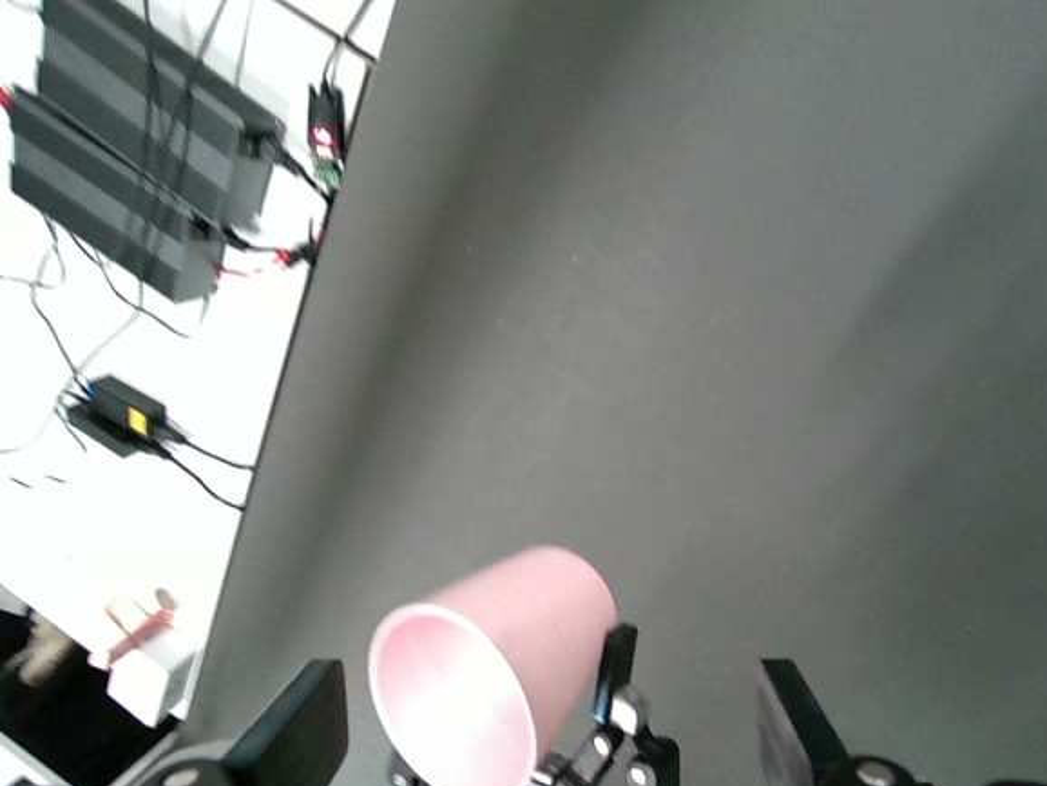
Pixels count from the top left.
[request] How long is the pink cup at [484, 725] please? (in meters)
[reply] Around 0.101m, longest side.
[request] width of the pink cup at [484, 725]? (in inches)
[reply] 2.8in or so.
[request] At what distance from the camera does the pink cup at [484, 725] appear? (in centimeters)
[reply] Roughly 27.8cm.
